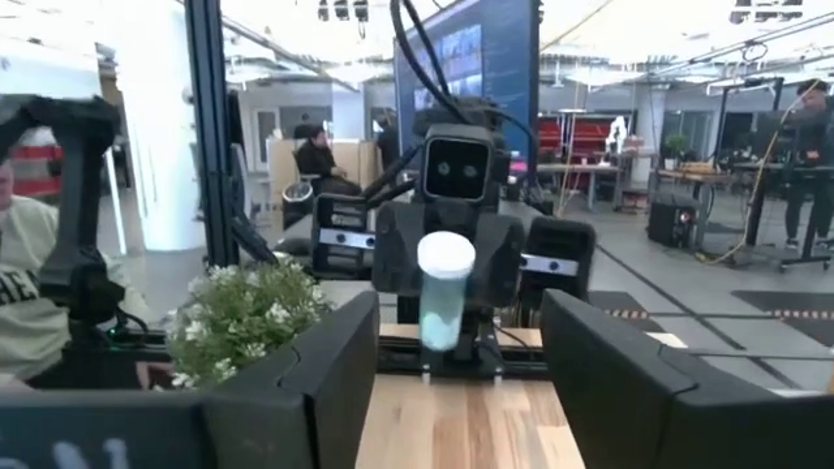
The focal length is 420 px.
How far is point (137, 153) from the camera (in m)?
3.904
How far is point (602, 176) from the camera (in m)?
4.919
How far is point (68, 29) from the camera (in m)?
4.064
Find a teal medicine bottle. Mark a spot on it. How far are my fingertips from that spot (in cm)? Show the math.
Where the fingertips would meet: at (461, 309), depth ≈ 10.9 cm
Teal medicine bottle: at (445, 248), depth ≈ 19.6 cm
Ahead = object depth − fingertip depth = 19.6 − 10.9 = 8.7 cm
Right of the fingertips ≈ 0.1 cm
Down from the fingertips ≈ -1.4 cm
Total distance = √(ahead² + right² + down²) = √(8.7² + 0.1² + (-1.4)²) = 8.8 cm
